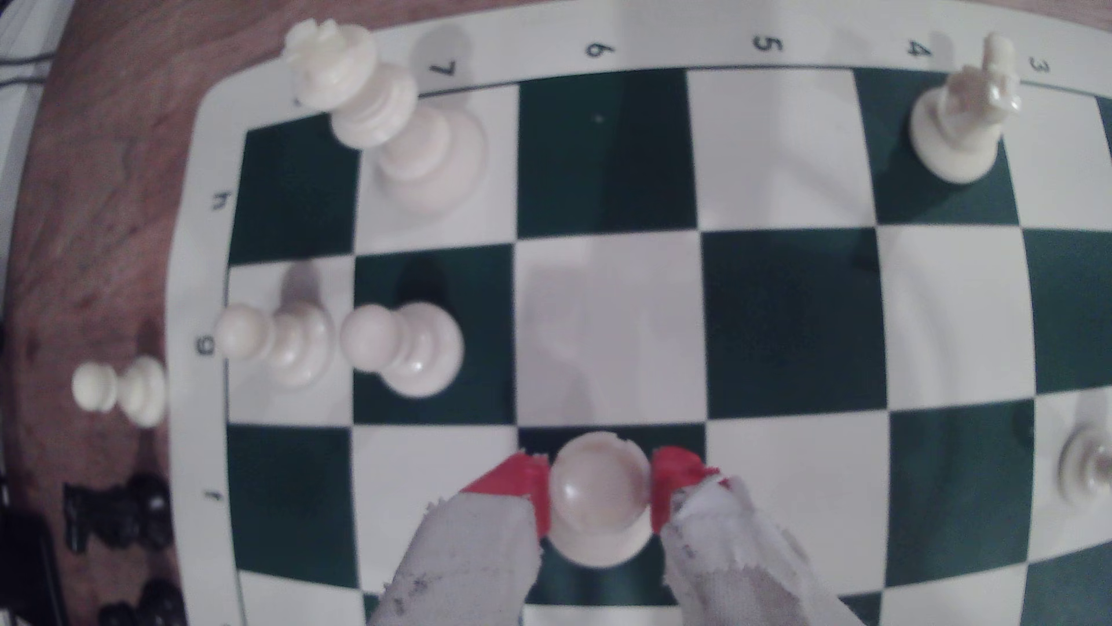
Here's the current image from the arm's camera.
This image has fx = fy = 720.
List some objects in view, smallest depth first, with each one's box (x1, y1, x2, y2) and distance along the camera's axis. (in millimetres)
- white chess knight: [909, 33, 1020, 184]; 121 mm
- white chess knight: [282, 19, 487, 214]; 138 mm
- green white chessboard: [167, 0, 1112, 626]; 142 mm
- black chess piece: [63, 474, 173, 554]; 143 mm

